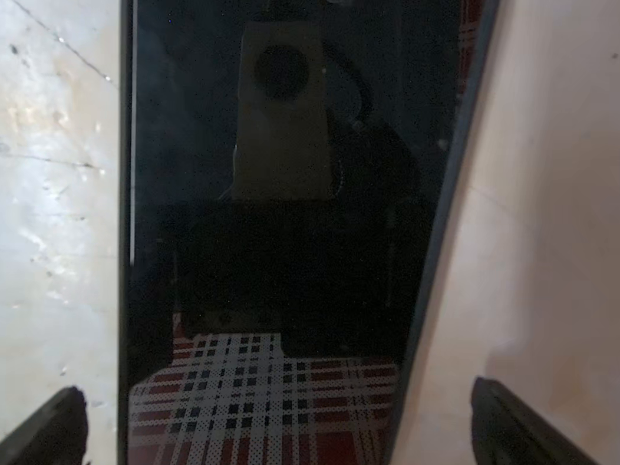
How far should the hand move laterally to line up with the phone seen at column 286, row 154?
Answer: right by 0.3 cm
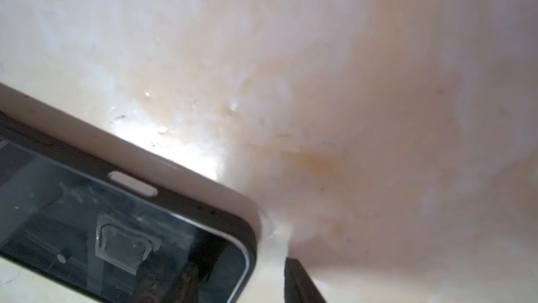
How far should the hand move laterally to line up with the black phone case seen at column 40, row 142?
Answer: left by 7.5 cm
